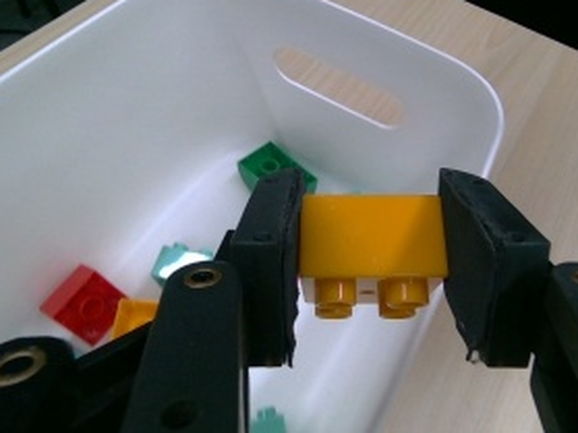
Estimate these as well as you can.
- Planning a pinch grasp on the block @ (x=79, y=305): how wide is it? Reply in plain English.
- Maybe 3.4 centimeters.
- please estimate depth for the block @ (x=79, y=305)
Reply in plain English.
- 24.1 centimeters.
